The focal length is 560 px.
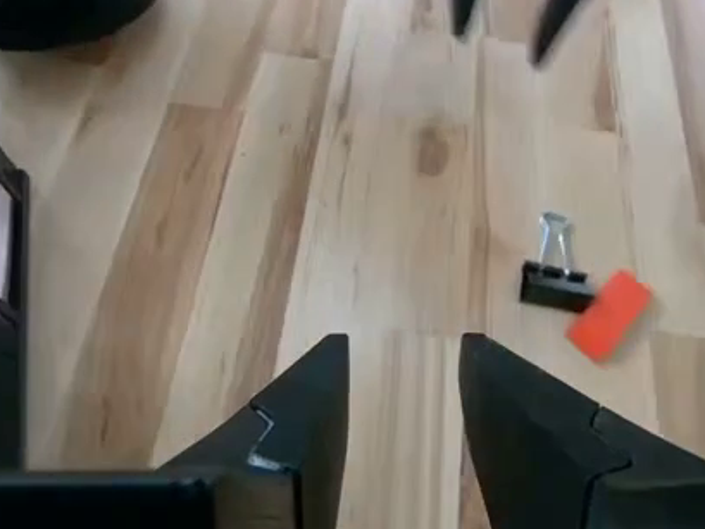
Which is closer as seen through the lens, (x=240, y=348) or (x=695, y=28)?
(x=240, y=348)

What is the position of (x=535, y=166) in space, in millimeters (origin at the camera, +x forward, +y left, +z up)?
(327, -108, 58)

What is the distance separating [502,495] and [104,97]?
0.322 metres

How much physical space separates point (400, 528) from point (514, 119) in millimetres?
241

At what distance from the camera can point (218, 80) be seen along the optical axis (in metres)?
0.338

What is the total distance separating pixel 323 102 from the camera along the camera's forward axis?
0.337m

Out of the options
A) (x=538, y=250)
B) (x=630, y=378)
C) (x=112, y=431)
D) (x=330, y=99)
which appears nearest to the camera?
(x=112, y=431)

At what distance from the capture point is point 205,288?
28.0 cm

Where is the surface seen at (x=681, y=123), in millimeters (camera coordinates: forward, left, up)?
(351, -211, 91)

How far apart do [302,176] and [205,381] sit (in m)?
0.123

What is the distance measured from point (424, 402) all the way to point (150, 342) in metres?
0.133

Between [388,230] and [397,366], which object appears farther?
[388,230]

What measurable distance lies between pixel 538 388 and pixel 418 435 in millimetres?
186

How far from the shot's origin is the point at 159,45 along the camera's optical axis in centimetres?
34.6

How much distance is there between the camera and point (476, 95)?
0.348 metres

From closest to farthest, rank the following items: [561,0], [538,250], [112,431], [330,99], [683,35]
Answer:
[561,0] < [112,431] < [538,250] < [330,99] < [683,35]

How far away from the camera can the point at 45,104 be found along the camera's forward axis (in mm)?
320

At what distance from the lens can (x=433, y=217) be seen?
12.09 inches

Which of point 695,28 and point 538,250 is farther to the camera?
point 695,28

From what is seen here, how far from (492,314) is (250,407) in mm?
227

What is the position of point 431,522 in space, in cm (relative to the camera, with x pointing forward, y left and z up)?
(24.0, -3.4, -11.2)

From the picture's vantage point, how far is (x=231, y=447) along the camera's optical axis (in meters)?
0.063

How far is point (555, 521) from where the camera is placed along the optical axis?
0.066 meters
